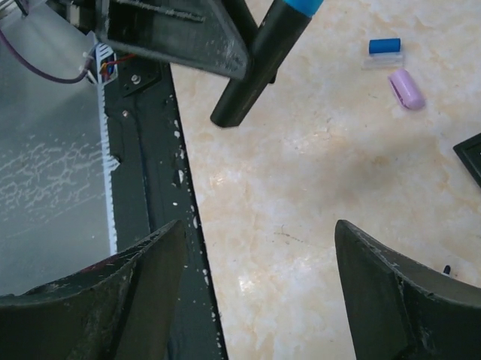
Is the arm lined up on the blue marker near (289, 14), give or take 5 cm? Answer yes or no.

no

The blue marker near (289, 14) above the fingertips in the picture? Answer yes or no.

yes

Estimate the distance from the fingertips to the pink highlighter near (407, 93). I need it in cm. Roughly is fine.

~24 cm

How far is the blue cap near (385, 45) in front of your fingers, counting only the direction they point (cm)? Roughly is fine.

~25 cm

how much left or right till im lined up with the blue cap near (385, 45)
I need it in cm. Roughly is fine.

right: 13 cm

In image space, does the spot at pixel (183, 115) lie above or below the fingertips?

above

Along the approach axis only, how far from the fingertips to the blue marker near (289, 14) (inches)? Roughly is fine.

~3 in

